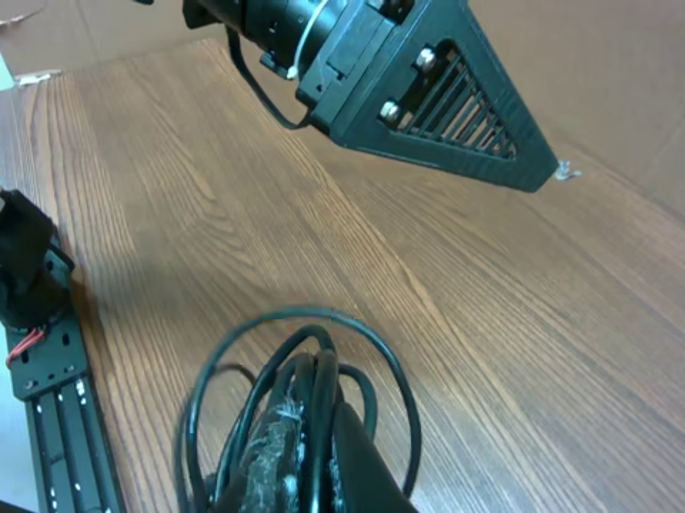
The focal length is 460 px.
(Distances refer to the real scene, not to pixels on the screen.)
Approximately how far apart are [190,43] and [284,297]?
69.1 cm

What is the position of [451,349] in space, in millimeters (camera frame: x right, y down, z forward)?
(117, 101, 505)

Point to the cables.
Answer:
(194, 409)

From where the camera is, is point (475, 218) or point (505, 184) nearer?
point (505, 184)

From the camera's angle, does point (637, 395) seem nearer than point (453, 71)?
No

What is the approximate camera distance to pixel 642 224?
2.077 feet

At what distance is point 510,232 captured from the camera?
24.27 inches

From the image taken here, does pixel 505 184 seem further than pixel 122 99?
No

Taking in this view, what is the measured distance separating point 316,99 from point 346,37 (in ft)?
0.09

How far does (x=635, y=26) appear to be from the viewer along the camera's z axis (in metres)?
0.62

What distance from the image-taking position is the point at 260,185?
67.1 centimetres

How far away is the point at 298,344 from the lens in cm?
50.3

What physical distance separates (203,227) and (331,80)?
481 millimetres

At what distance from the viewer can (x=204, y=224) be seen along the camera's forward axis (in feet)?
2.03

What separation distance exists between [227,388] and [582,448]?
0.35 meters

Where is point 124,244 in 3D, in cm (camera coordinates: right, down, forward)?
(-28.5, -1.6, 59.4)

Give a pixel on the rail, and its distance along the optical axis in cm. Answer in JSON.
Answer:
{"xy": [53, 419], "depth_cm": 42.2}

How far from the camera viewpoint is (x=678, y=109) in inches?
23.77

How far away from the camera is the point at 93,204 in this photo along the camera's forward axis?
64.3 cm
